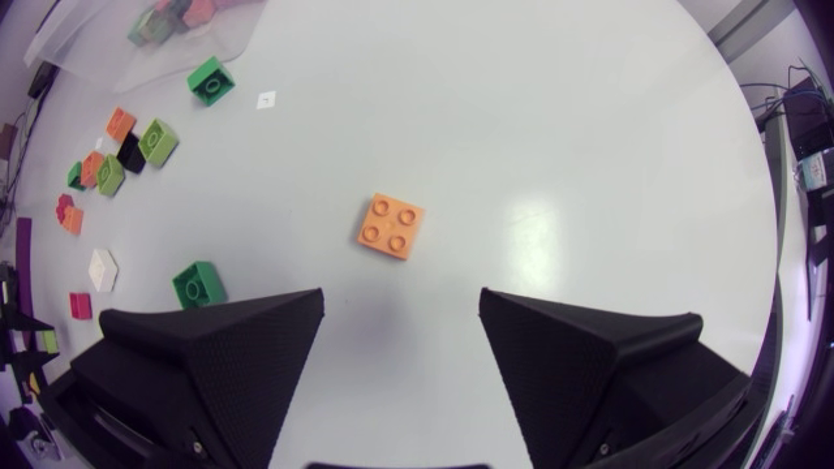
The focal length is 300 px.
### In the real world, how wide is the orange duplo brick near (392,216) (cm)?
Something like 3.1 centimeters.

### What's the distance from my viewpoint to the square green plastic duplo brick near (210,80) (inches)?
Estimated at 7.4 inches.

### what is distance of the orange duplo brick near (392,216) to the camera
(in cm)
17.1 centimeters.

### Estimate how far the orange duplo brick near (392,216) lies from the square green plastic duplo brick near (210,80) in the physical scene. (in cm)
Estimated: 19.4 centimeters.

